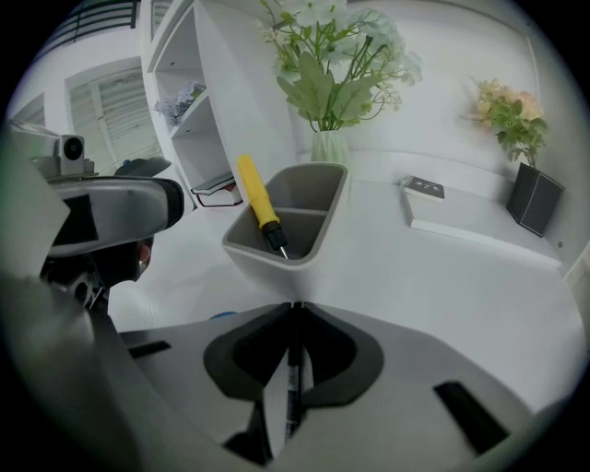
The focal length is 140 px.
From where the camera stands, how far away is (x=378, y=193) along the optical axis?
272 millimetres

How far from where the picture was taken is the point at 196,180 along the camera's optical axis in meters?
0.384

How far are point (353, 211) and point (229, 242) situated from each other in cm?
20.2

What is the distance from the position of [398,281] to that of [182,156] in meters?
0.578

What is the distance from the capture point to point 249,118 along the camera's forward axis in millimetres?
224

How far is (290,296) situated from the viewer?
116mm

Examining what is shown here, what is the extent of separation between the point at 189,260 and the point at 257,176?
18.7 centimetres

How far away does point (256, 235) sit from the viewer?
0.475ft

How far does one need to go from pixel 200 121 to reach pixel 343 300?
0.583 m

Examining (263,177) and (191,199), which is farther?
(191,199)

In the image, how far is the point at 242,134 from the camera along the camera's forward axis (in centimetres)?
22.5

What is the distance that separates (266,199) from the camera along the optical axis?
12.8 centimetres

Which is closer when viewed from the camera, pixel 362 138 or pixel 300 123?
pixel 362 138

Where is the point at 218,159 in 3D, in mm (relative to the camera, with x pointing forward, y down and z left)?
(429, -279, 284)

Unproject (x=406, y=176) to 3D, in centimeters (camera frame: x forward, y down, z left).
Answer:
(27.8, -14.7, -26.9)

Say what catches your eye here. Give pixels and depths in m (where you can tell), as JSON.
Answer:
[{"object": "black planter", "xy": [536, 199]}, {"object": "grey pen holder", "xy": [289, 217], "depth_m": 0.132}, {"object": "white booklet", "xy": [461, 217]}, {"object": "thin black pen", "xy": [291, 378]}, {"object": "white desk", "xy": [443, 296]}]

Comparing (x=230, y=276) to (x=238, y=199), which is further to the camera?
(x=238, y=199)

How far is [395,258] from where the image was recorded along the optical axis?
0.139m
